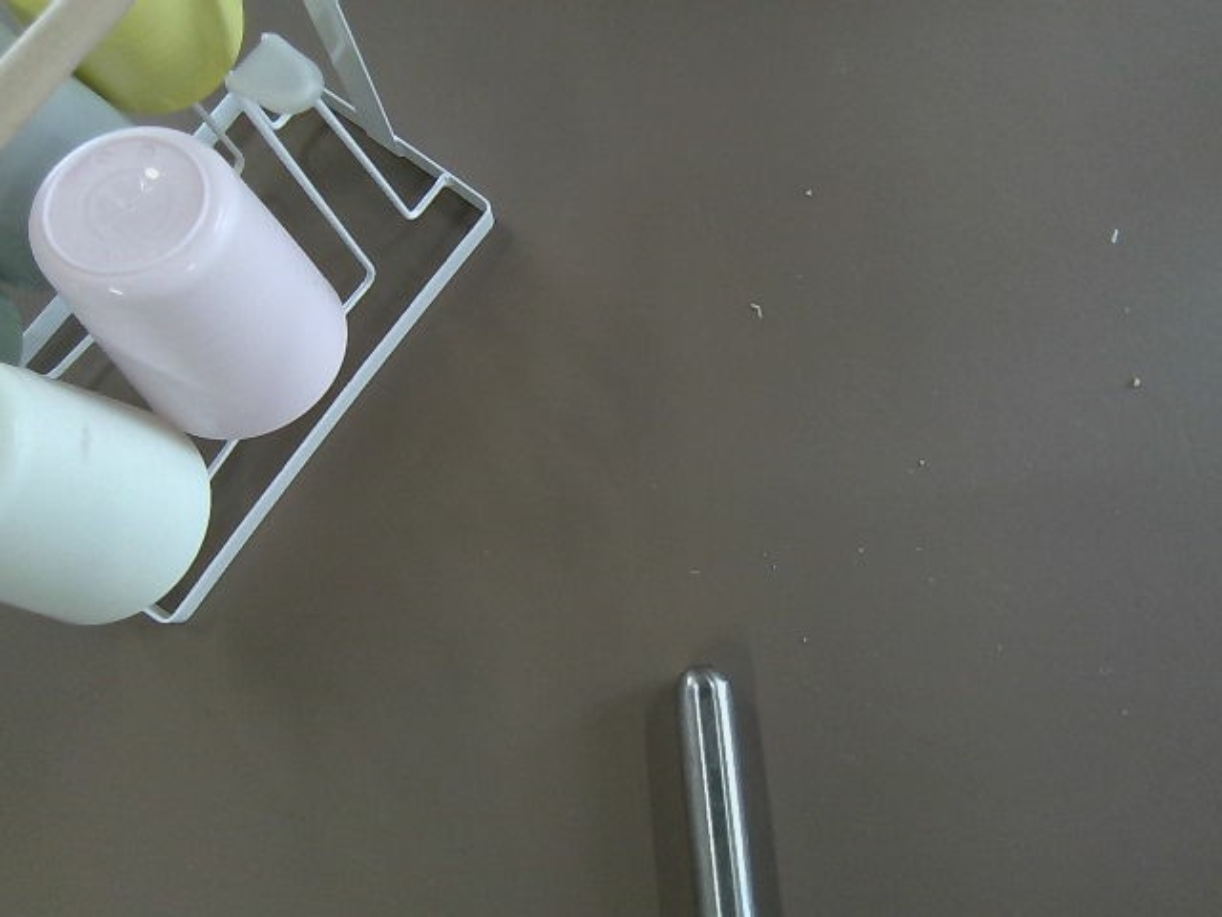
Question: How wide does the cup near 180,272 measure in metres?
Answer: roughly 0.061 metres

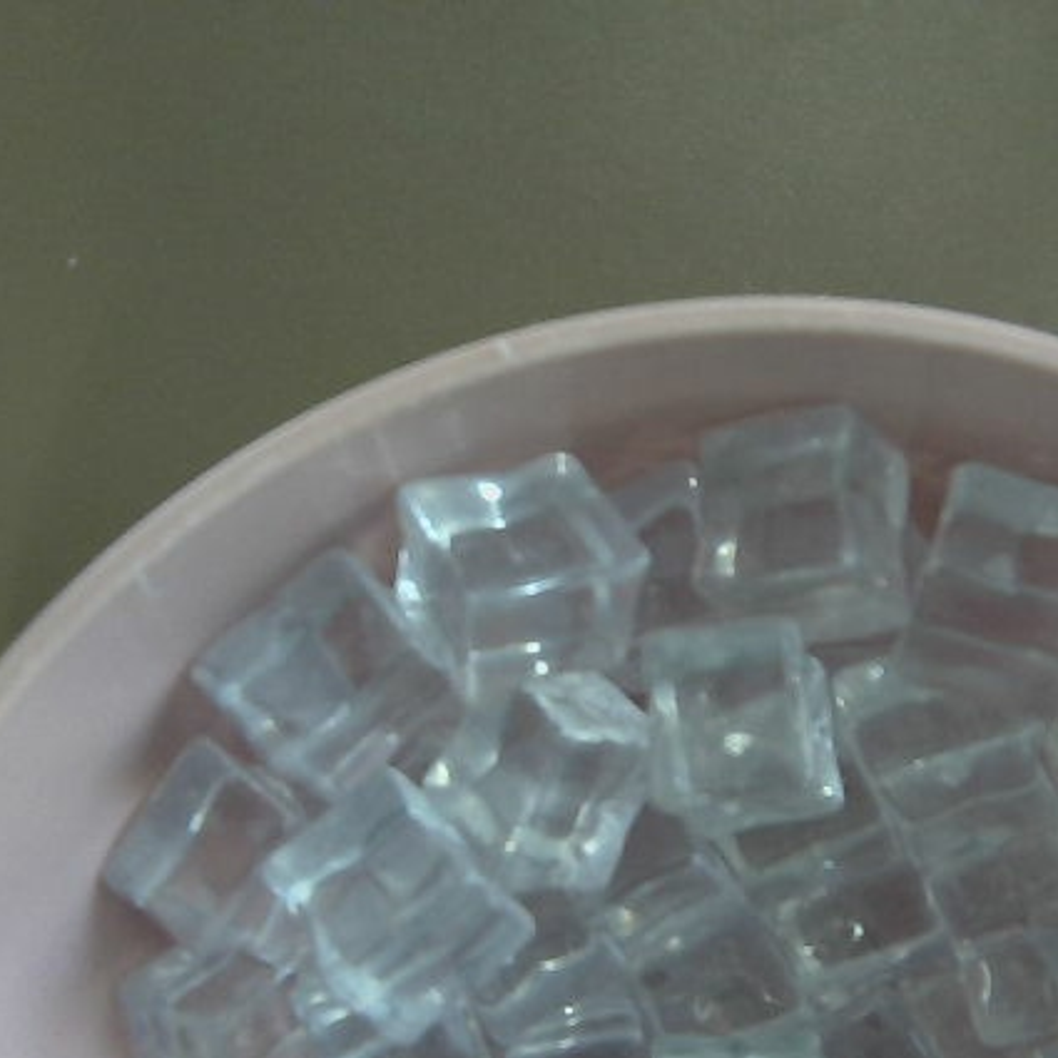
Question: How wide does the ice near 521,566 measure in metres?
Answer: roughly 0.031 metres

